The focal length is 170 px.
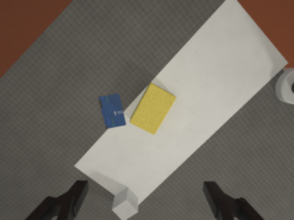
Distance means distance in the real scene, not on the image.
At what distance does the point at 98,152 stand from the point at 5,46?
45.44 inches

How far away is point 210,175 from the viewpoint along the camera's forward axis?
1.583 ft

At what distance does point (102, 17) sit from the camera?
0.38 metres

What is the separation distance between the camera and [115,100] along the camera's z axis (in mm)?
420

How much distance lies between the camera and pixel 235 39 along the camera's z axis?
15.64 inches

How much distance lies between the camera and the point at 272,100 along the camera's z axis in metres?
0.44

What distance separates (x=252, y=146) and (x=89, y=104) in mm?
460

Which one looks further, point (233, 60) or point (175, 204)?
point (175, 204)

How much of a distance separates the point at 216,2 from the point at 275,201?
0.60 metres

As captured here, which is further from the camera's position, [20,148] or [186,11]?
[20,148]

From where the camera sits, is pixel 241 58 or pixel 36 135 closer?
pixel 241 58

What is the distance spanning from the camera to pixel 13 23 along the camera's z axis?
106.3cm

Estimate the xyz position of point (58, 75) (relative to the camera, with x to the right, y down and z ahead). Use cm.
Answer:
(-21.5, -8.4, 40.2)

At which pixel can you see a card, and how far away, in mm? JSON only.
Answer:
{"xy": [112, 111], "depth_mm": 426}

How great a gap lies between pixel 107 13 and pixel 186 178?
47.4cm

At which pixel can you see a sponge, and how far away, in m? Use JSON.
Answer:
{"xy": [152, 108], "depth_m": 0.395}

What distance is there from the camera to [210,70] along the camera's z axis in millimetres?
412

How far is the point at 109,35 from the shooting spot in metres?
0.39

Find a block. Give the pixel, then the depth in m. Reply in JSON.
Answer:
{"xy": [125, 204], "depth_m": 0.437}

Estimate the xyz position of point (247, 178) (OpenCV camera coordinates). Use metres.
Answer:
(0.296, 0.203, 0.490)
